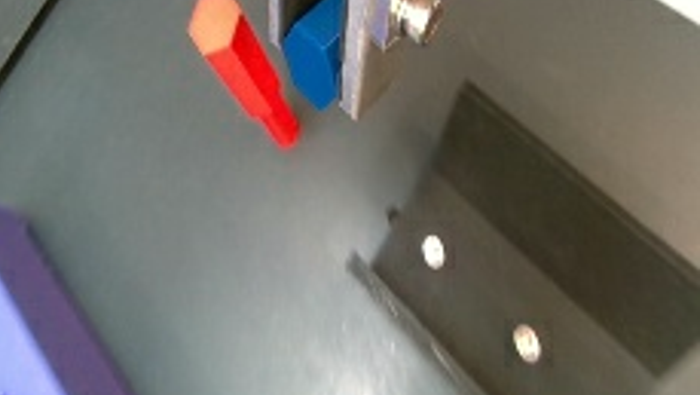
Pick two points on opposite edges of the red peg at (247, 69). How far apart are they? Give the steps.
Real size ≈ 2.0 cm
Opposite edges: (227, 81), (267, 59)
Size in pixels = √((267 − 227)² + (81 − 59)²) = 46 px
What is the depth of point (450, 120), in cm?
23.1
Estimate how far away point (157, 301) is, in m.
0.279
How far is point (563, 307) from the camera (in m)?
0.218
